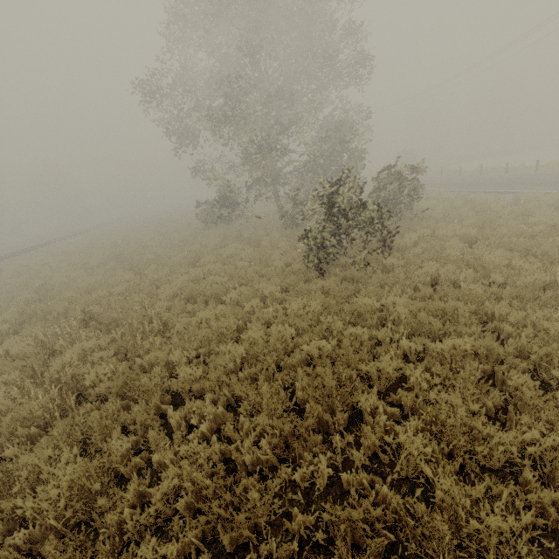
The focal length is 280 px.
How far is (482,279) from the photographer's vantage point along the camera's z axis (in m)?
7.23

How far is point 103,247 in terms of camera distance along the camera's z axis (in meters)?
22.6

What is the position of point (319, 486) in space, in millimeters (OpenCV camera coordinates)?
(462, 2403, 3252)

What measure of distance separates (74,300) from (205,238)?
9.25 m

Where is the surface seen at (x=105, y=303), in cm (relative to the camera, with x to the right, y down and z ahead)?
(-614, 85, 984)

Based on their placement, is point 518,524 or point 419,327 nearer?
point 518,524

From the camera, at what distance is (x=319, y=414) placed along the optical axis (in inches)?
163

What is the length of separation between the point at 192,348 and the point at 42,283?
1430cm

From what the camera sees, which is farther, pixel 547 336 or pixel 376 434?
pixel 547 336

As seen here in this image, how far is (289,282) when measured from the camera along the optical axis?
9031mm

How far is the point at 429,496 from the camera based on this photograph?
10.4 ft

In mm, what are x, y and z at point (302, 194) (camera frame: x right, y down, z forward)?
(1361, -5008, 16438)

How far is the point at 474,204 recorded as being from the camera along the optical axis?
14492 millimetres

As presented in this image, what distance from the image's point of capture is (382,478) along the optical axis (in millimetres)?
3445

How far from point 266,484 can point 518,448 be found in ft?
10.3

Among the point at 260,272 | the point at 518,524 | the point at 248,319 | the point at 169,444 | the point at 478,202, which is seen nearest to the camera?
the point at 518,524

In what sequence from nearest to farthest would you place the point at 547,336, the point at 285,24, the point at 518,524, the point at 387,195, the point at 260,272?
the point at 518,524, the point at 547,336, the point at 260,272, the point at 387,195, the point at 285,24

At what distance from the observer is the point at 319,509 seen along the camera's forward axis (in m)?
3.24

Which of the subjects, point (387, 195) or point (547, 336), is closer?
point (547, 336)

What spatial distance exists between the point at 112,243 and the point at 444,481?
2799 centimetres

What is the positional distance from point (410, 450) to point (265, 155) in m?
16.3
